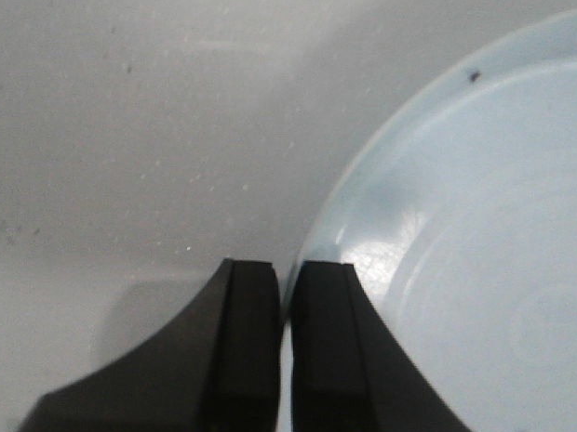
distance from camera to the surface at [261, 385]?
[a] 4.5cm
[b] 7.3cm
[b]
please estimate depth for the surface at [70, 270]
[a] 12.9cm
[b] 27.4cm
[a]
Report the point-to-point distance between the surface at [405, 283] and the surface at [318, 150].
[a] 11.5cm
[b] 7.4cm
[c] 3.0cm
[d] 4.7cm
[d]
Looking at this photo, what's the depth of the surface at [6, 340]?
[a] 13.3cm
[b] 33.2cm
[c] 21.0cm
[a]
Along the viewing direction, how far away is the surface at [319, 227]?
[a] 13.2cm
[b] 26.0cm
[a]
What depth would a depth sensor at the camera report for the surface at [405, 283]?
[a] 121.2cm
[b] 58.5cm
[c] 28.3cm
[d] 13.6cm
[d]
